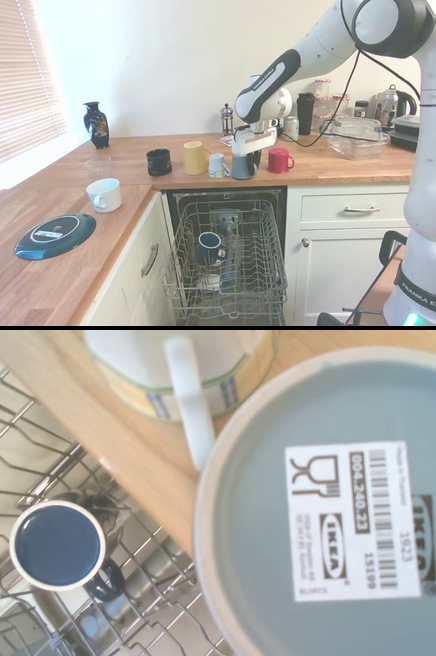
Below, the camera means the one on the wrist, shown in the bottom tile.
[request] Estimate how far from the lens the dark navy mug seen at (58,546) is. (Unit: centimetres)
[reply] 37.6
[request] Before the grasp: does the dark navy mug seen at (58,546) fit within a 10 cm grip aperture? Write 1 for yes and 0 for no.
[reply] 1
